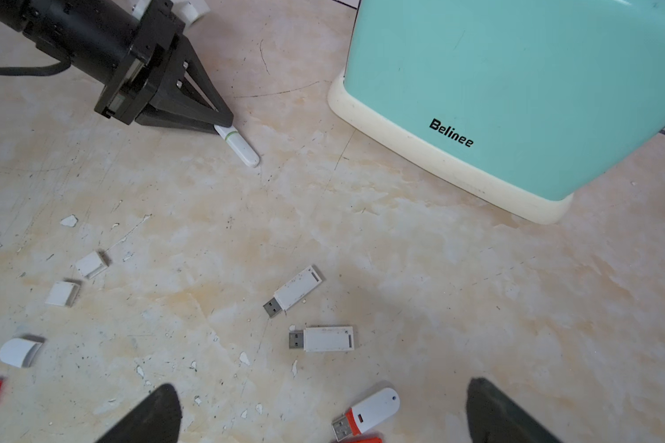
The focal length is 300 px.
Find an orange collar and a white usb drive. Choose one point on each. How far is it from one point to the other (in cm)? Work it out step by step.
Orange collar: pixel (353, 423), depth ≈ 22.4 cm
White usb drive: pixel (237, 146), depth ≈ 31.3 cm
Gap across the image ≈ 24.4 cm
Depth gap = 31.3 - 22.4 = 8.9 cm
Straight-line distance = sqrt(gap across the image^2 + depth gap^2) = sqrt(24.4^2 + 8.9^2) = 26.0 cm
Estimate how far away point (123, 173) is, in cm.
29.7
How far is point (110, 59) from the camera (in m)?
0.228
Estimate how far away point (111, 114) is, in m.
0.262
